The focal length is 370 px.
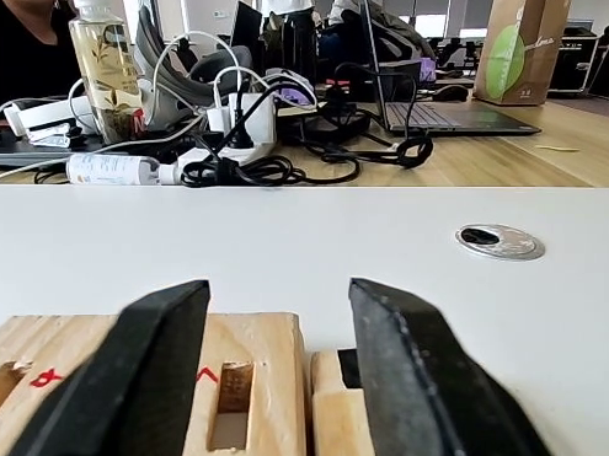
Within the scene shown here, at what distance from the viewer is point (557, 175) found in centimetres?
47.5

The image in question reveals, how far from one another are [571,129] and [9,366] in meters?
0.859

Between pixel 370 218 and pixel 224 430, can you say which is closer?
pixel 224 430

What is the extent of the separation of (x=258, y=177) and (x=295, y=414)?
1.127 ft

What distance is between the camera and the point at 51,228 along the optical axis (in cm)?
32.2

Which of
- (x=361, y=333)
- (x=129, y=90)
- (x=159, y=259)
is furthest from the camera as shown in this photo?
(x=129, y=90)

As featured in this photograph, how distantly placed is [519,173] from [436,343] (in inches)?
19.21

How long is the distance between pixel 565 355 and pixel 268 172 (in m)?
0.346

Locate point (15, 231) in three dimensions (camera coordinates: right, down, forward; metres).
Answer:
(-0.257, 0.003, 0.317)

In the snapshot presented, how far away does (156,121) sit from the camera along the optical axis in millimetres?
572

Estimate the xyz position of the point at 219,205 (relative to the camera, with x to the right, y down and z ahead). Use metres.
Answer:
(-0.085, -0.022, 0.370)

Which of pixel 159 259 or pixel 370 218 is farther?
pixel 370 218

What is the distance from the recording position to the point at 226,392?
137 mm

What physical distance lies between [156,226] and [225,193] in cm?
9.9

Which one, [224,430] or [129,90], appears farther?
[129,90]

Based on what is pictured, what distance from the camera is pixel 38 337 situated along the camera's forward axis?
0.505 ft

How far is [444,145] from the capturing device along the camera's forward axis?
24.78 inches

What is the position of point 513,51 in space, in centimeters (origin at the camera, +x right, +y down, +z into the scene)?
(49.8, -42.0, 97.8)

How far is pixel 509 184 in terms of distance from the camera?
1.461 feet

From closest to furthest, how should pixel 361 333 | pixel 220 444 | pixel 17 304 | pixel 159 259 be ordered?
1. pixel 361 333
2. pixel 220 444
3. pixel 17 304
4. pixel 159 259

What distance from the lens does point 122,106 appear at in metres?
0.512

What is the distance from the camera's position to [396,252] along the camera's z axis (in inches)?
11.04

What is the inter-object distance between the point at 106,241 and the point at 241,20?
2.436 ft
